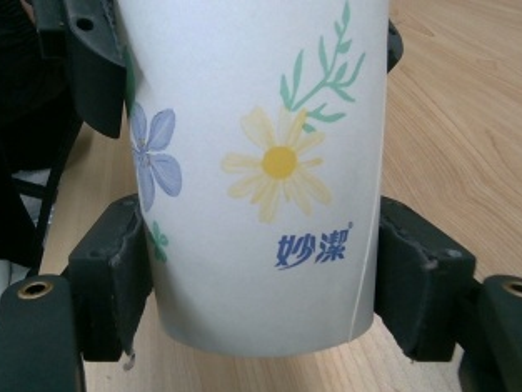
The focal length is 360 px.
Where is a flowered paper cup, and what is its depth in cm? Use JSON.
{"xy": [257, 74], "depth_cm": 6.5}
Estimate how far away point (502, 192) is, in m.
0.224
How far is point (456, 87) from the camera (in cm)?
30.6
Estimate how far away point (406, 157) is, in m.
0.265
